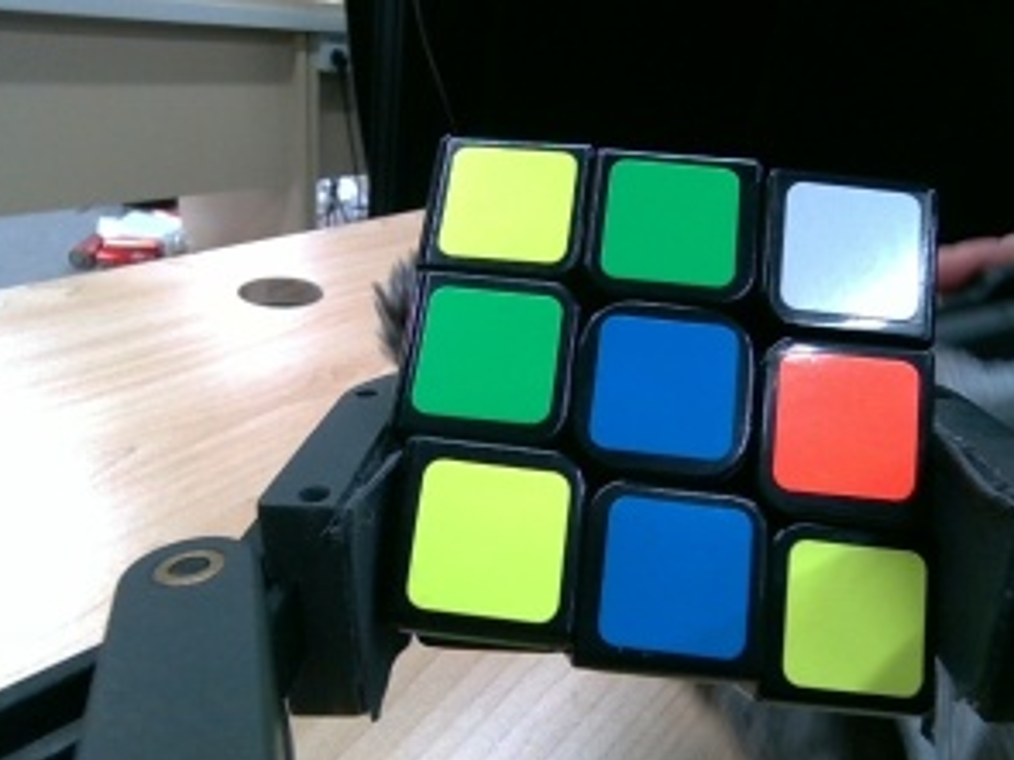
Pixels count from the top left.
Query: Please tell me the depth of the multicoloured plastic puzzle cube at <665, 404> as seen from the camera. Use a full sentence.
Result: The camera is separated from the multicoloured plastic puzzle cube at <665, 404> by 9.1 cm.
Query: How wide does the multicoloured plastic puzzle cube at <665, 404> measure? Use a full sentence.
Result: The breadth of the multicoloured plastic puzzle cube at <665, 404> is about 6.3 cm.
